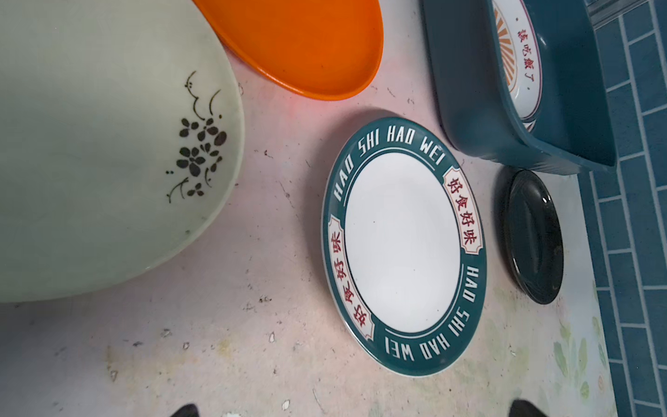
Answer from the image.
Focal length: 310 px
The estimated depth of the spot at pixel (242, 172) from the camera is 19 centimetres.
Of the spot at pixel (317, 52) and the spot at pixel (255, 193), the more remote from the camera is the spot at pixel (317, 52).
The distance from the camera to the spot at pixel (528, 22) exceeds that to the spot at pixel (247, 231) by 21 centimetres.
From where the picture was taken, the spot at pixel (197, 251) is about 16 centimetres away.
